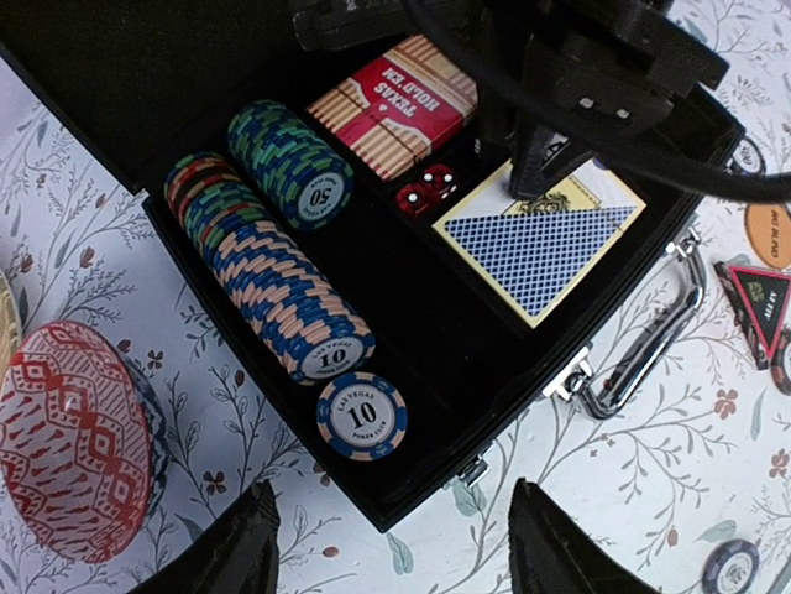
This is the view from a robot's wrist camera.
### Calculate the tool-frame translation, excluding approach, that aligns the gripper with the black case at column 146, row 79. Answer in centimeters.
12.5cm to the left, 11.1cm up.

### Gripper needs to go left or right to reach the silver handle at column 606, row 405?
Right.

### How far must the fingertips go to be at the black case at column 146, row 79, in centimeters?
21.6cm.

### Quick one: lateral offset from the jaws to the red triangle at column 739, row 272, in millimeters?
196mm to the right.

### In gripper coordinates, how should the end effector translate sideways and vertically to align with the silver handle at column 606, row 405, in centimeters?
10.0cm to the right, 3.7cm down.

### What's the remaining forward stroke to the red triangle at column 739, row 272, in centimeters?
10.8cm.

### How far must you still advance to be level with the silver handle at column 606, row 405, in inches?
2.9in.

